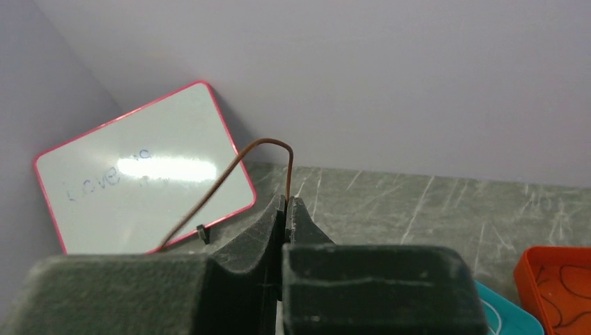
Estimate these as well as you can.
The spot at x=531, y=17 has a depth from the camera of 38.4 centimetres.
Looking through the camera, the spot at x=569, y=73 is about 41.3 centimetres away.
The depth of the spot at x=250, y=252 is 7.7 centimetres.
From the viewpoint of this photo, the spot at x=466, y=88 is 47.6 centimetres away.
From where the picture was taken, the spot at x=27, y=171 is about 64.1 centimetres away.
